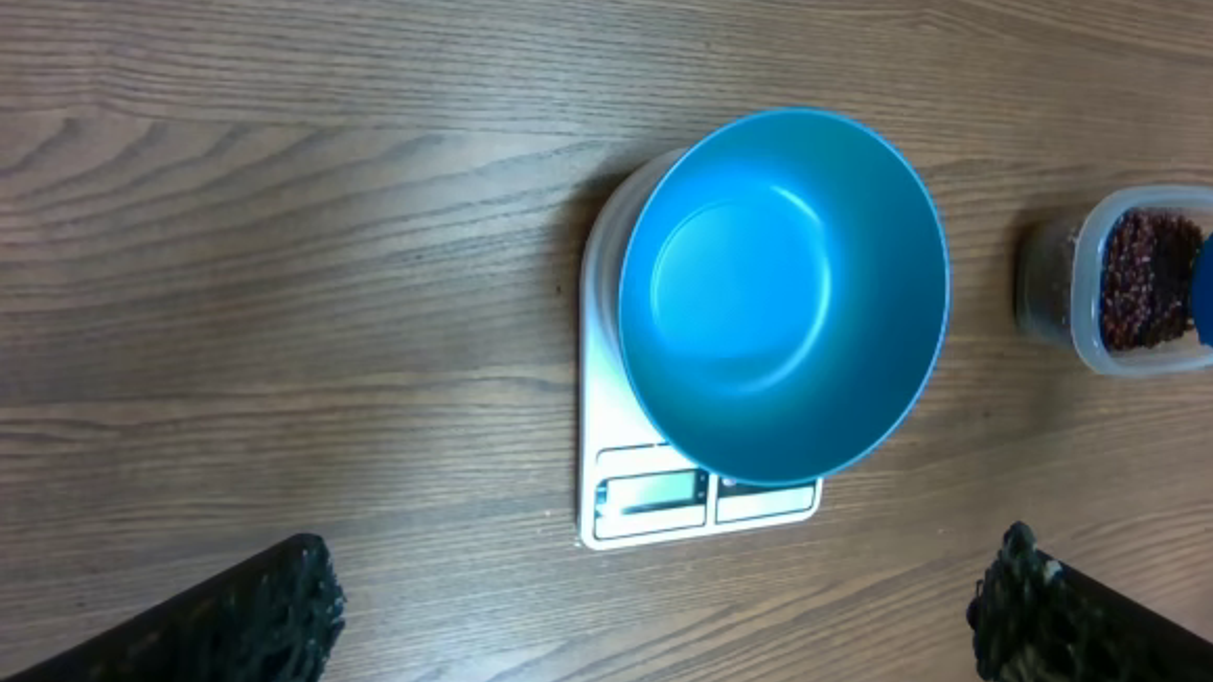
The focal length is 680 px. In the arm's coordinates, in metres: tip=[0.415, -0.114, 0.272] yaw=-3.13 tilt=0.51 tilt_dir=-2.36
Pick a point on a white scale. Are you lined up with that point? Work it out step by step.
White scale: pixel (653, 501)
Spot straight below the gripper: (469, 342)
Offset right in the picture ≈ 0.096 m
Offset up in the picture ≈ -0.091 m
Picture right, in the arm's axes = (cos(yaw), sin(yaw)) = (cos(-3.13), sin(-3.13)) = (-1.000, -0.012)
Picture up, in the arm's axes = (-sin(yaw), cos(yaw)) = (0.012, -1.000)
Move = offset right × picture right + offset up × picture up = 0.096 × (-1.000, -0.012) + (-0.091) × (0.012, -1.000) = (-0.097, 0.090) m
Goal = tip + move = (0.415, -0.114) + (-0.097, 0.090) = (0.318, -0.024) m
Length of the move = √((-0.097)² + 0.090²) = 0.132 m
Lined up (within 0.02 m)? 0.132 ≥ 0.02, so no
